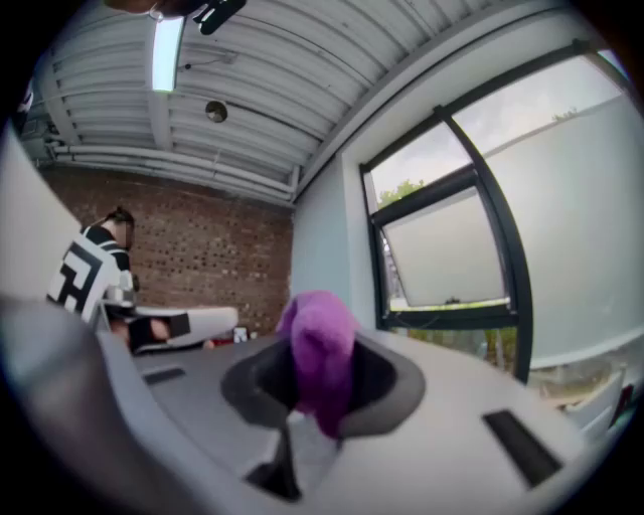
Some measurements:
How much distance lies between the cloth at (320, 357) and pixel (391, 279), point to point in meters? About 1.26 meters.
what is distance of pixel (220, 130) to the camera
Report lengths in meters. About 1.17 meters.
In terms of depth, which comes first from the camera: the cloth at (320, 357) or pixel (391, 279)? The cloth at (320, 357).
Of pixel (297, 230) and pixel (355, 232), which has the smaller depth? Pixel (355, 232).
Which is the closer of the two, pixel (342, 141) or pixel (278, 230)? Pixel (342, 141).
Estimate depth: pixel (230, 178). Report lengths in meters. About 1.47 meters.
